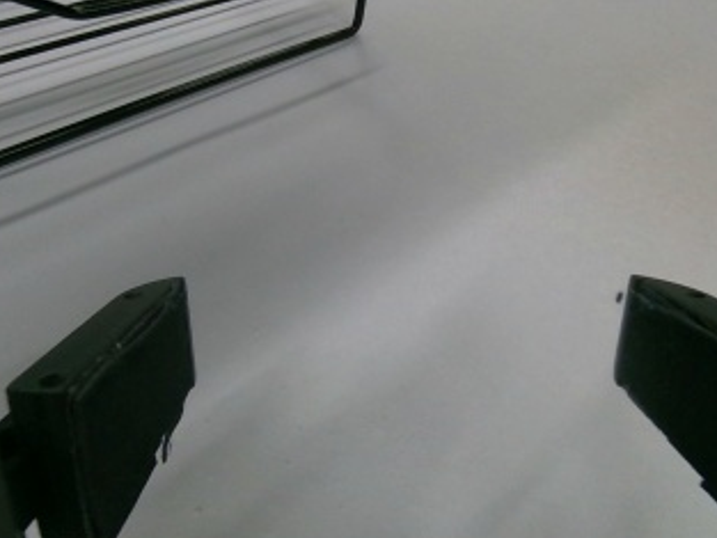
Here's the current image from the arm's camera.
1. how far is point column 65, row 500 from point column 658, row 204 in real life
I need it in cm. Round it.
Looks like 20 cm.
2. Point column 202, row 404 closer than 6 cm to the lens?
no
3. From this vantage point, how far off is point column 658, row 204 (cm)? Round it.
About 18 cm from the camera.
